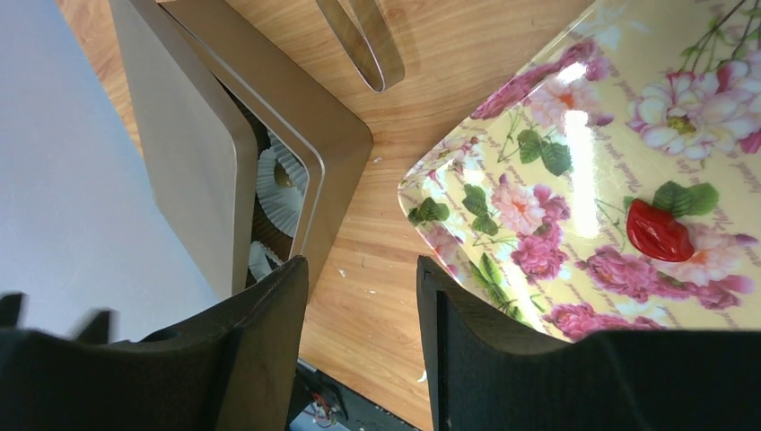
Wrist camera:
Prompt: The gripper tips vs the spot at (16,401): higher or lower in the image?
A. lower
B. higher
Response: B

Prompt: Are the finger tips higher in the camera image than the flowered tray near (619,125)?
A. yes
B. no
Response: B

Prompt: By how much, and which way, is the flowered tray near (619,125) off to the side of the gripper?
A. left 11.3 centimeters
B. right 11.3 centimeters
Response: B

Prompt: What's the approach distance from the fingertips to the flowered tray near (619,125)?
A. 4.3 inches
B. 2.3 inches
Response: B

